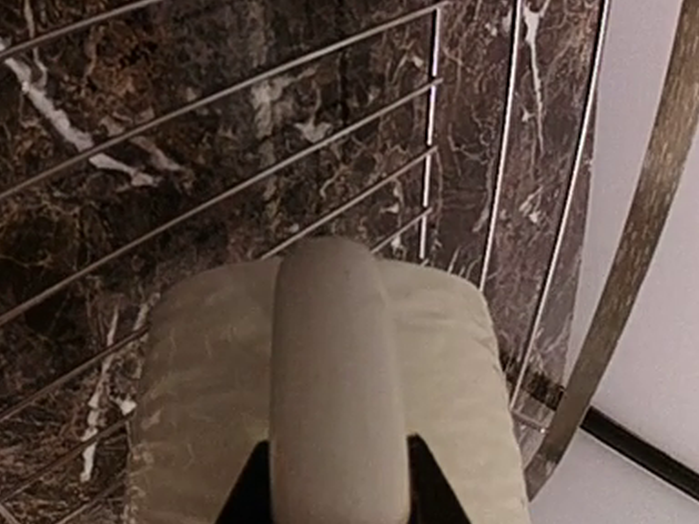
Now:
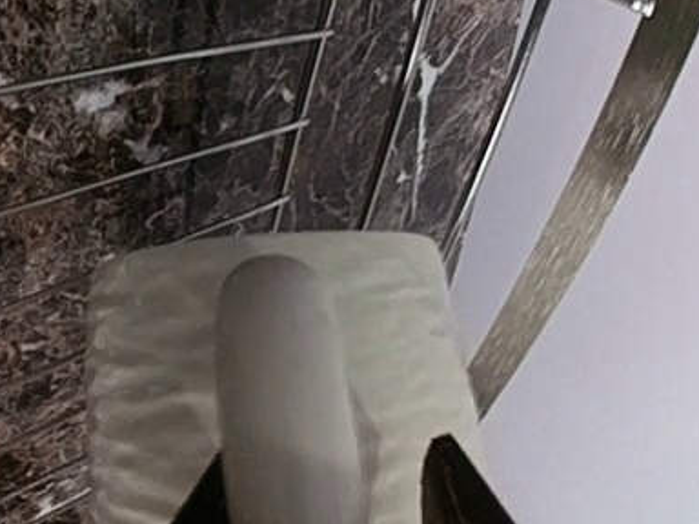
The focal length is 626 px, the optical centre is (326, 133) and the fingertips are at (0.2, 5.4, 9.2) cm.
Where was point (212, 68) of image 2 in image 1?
[354, 50]
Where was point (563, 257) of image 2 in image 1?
[672, 151]
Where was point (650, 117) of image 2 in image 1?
out of view
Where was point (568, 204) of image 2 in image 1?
[668, 105]
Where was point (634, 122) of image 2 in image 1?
out of view
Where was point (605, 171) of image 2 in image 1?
[691, 73]
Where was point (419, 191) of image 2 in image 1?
[543, 127]
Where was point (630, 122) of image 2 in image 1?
out of view
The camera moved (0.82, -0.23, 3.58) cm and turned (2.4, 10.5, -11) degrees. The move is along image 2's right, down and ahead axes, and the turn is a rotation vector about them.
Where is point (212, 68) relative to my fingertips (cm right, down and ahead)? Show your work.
In image 1: (354, 50)
Lens distortion: small
Corrected for the turn = (354, 50) rotated by (-2.4, -10.5, 11) degrees = (252, 72)
Shift in x = 252 - 212 = 40 px
Pixels from centre = 252 - 326 = -74 px
Depth = (focal length * move right - pixels from centre * move ahead) / shift = (626 * 0.82 - (-74) * 3.58) / 40 = (513.32 - (-264.92)) / 40 = 778.24 / 40 = 19.5 cm
Right of the camera = (x - centre x) * depth / focal length = (212 - 326) * 19.5 / 626 = -3.6 cm
Down from the camera = (y - centre y) * depth / focal length = (68 - 133) * 19.5 / 626 = -2.0 cm
Offset = (right, down, depth) - fingertips = (-3.6, -2.0, 19.5) - (0.2, 5.4, 9.2) = (-3.8, -7.4, 10.3) cm
If I closed now, would that point be between the fingertips? no
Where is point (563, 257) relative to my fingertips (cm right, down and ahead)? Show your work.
In image 1: (672, 151)
Lens distortion: too large to triangulate
Estimated depth ≈ 15.2 cm
Right of the camera ≈ 6.1 cm
Down from the camera ≈ 3.2 cm
Offset = (right, down, depth) - fingertips = (6.1, 3.2, 15.2) - (0.2, 5.4, 9.2) = (5.9, -2.2, 6.0) cm
If I closed now, would that point be between the fingertips? no
